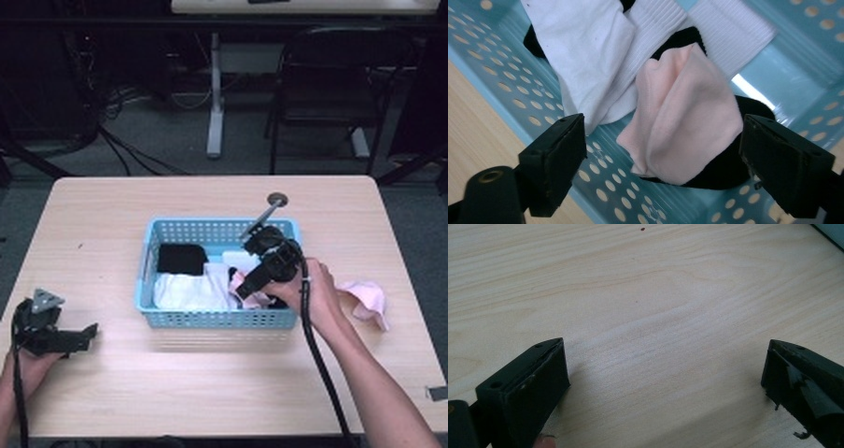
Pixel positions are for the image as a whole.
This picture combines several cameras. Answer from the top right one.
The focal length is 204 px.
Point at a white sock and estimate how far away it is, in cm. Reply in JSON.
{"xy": [588, 51], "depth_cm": 16.0}
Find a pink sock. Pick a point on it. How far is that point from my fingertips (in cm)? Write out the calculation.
Where the fingertips would meet: at (661, 123), depth ≈ 11.2 cm
Pink sock: at (681, 116), depth ≈ 12.2 cm
Ahead = object depth - fingertip depth = 12.2 - 11.2 = 1.0 cm
Right of the fingertips ≈ 1.3 cm
Down from the fingertips ≈ -0.4 cm
Total distance = √(ahead² + right² + down²) = √(1.0² + 1.3² + (-0.4)²) = 1.7 cm
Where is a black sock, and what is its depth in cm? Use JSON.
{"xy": [723, 168], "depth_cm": 15.9}
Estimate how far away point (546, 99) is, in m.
0.161
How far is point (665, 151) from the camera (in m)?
0.127
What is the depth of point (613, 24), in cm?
14.5
